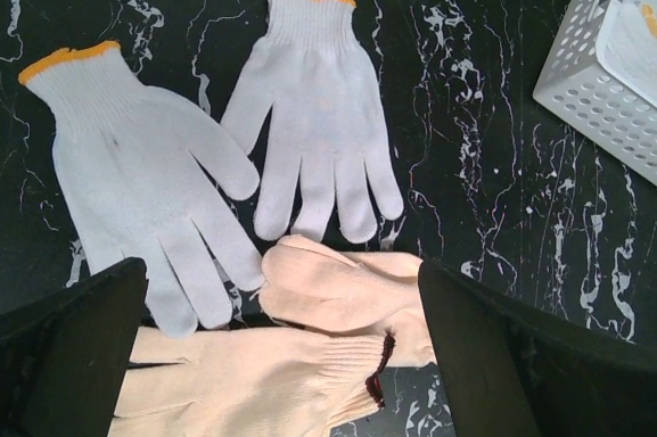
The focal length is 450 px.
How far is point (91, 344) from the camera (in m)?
0.108
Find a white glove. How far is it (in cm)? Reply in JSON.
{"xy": [309, 71], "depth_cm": 36.6}
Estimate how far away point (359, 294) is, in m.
0.328
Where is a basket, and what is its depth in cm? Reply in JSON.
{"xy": [577, 85], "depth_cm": 38.7}
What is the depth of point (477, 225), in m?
0.398
